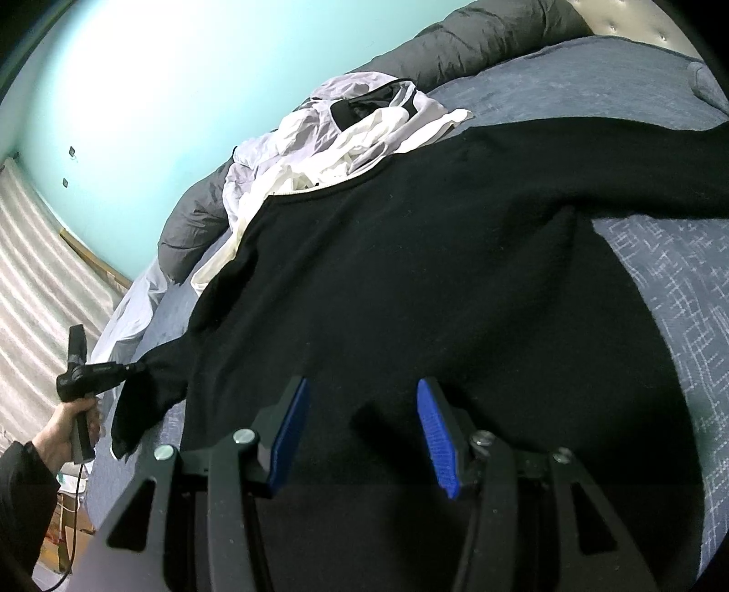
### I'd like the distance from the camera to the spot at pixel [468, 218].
roughly 17.5 centimeters

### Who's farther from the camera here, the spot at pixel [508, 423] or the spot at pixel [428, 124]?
the spot at pixel [428, 124]

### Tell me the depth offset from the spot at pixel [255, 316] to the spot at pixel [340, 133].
roughly 15.1 centimeters

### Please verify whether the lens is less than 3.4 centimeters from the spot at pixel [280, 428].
no

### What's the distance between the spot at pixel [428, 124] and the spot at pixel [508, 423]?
roughly 40.2 centimeters

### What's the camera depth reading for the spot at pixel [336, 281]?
roughly 23.0 centimeters

